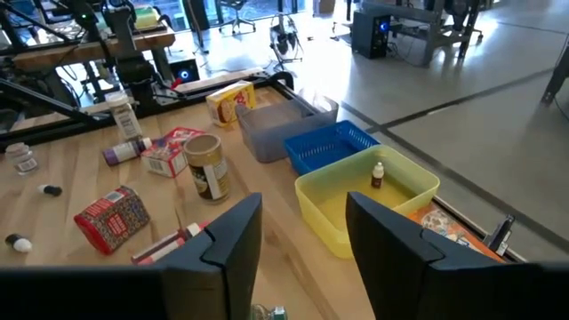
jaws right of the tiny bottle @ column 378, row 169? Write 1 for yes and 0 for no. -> 0
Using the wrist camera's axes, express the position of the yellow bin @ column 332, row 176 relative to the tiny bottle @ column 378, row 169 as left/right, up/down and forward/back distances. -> left 3 inches / down 0 inches / back 0 inches
